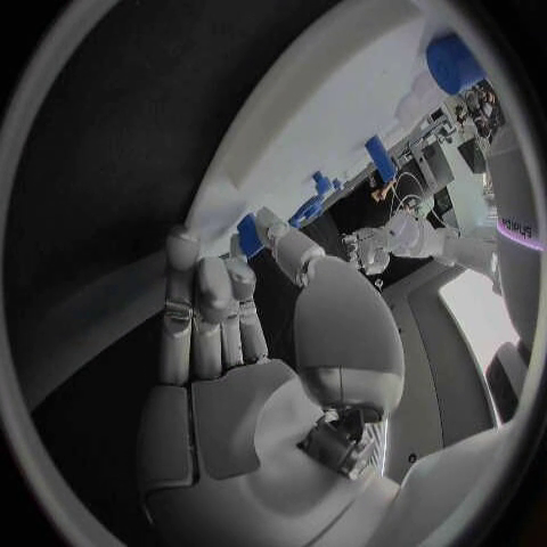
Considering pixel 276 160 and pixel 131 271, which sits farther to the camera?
pixel 131 271

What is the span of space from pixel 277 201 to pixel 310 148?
89 millimetres

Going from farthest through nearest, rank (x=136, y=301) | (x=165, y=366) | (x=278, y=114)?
(x=136, y=301) → (x=165, y=366) → (x=278, y=114)

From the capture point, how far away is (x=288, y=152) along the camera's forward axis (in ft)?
0.206

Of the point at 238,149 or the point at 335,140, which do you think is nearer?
the point at 238,149

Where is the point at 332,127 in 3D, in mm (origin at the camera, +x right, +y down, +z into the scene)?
(32, -59, 61)

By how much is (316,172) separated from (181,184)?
10.1cm

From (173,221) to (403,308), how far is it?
3.647 metres

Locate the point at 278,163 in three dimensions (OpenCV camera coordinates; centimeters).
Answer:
(0.4, -4.2, 6.7)

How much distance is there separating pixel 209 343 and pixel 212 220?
0.066 meters

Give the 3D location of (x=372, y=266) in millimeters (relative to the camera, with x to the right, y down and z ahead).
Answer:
(261, -14, 342)

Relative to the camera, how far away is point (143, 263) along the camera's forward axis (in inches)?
3.46

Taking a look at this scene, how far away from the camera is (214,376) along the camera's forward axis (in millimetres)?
78

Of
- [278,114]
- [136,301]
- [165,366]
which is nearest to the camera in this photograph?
[278,114]

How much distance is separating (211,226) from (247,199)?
0.104 ft

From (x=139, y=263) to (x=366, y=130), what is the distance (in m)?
0.185

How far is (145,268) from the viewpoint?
9.5cm

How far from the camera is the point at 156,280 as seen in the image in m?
0.128

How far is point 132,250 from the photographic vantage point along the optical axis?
0.069m

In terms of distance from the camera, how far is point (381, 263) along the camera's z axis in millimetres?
334

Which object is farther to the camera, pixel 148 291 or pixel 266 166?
pixel 148 291

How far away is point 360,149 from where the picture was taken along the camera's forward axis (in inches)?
4.98

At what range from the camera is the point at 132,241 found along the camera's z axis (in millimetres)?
64
